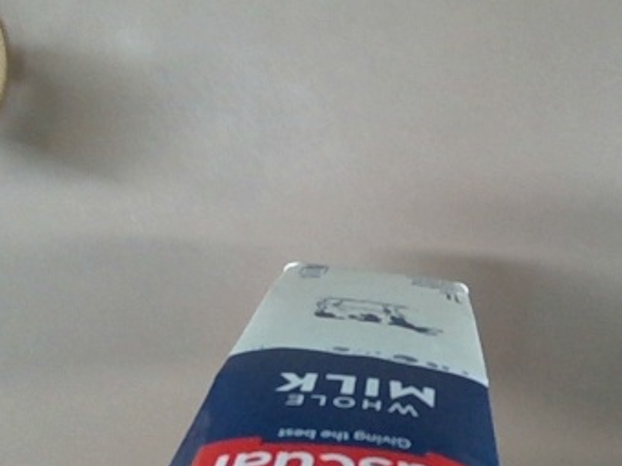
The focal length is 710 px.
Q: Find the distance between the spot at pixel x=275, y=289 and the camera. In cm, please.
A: Its depth is about 18.8 cm.
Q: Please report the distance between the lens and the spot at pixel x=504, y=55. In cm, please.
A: The camera is 45.0 cm from the spot at pixel x=504, y=55.
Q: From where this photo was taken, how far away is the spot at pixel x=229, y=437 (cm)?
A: Somewhere near 12.2 cm.
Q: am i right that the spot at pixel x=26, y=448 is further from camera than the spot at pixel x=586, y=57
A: Yep.
